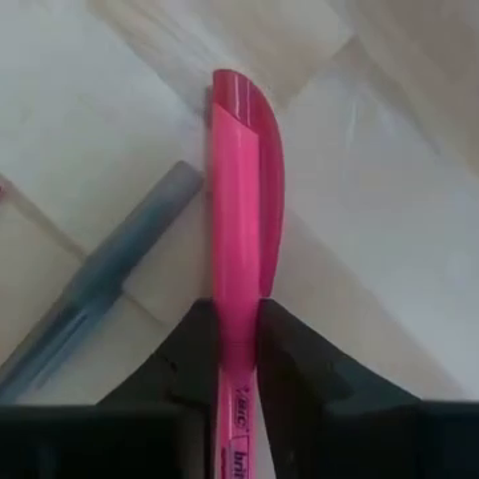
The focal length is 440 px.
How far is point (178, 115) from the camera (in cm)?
9.7
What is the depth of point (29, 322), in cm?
9.4
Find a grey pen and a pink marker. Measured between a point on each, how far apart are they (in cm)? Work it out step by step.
Grey pen: at (84, 304), depth: about 9.4 cm
Pink marker: at (246, 152), depth: about 9.0 cm
Gap in the image plane: about 4.7 cm
Depth gap = 9.4 - 9.0 = 0.4 cm
Total distance = sqrt(gap in the image plane^2 + depth gap^2) = sqrt(4.7^2 + 0.4^2) = 4.7 cm
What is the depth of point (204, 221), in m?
0.096
